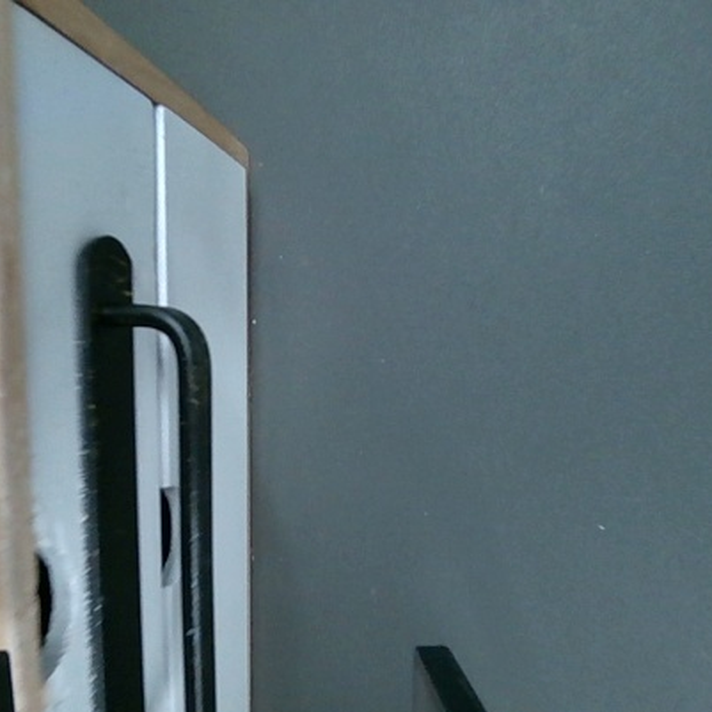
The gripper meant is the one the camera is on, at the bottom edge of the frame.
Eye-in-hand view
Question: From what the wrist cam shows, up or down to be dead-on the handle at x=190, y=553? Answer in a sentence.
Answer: Per the wrist feed, pointing the jaws at the handle at x=190, y=553 needs a move up.

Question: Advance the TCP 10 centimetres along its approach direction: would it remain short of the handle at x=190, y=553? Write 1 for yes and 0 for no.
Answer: 0

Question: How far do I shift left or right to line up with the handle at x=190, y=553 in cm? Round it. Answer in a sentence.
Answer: The side-to-side move that centers the gripper on the handle at x=190, y=553 is 1 centimetre left.

